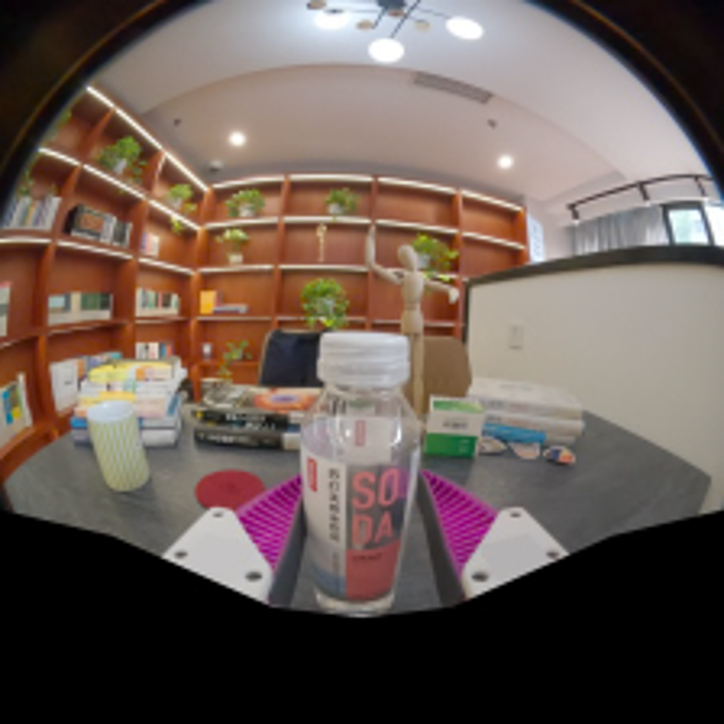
- i need the depth for the point at 211,282
I need it in feet.
- 8 feet
